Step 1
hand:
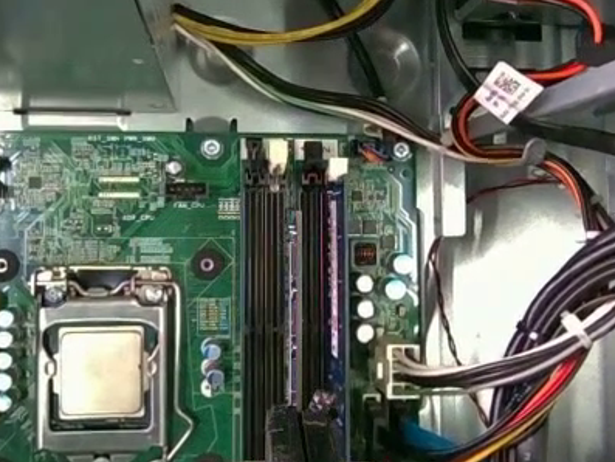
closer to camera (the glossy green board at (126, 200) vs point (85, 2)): point (85, 2)
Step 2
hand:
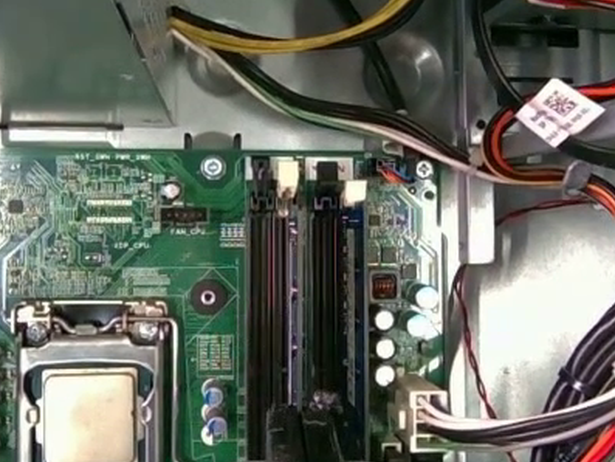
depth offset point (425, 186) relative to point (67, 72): 8.6 cm
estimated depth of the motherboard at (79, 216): 20.0 cm
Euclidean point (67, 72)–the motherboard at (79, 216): 7.8 cm
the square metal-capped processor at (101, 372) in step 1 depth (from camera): 21.8 cm
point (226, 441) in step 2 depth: 20.8 cm
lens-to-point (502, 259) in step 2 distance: 23.8 cm
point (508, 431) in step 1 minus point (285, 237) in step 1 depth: -3.6 cm
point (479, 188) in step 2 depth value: 22.5 cm
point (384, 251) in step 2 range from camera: 21.4 cm
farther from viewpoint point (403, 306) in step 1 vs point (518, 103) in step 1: point (403, 306) in step 1
